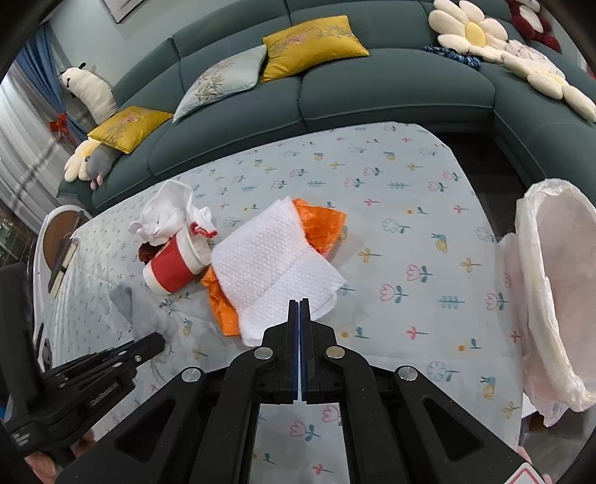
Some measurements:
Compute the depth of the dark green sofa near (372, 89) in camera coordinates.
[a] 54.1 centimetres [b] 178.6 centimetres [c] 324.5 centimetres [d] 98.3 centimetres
[a]
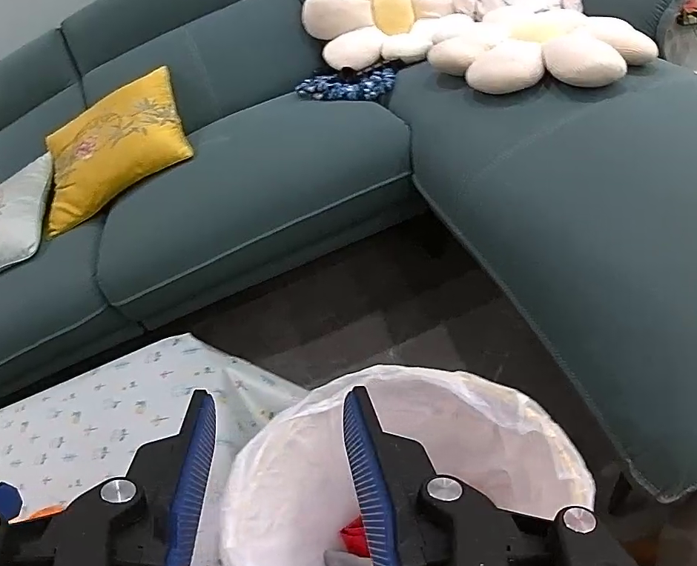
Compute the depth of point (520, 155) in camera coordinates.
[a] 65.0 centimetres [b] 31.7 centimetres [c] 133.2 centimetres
[a]
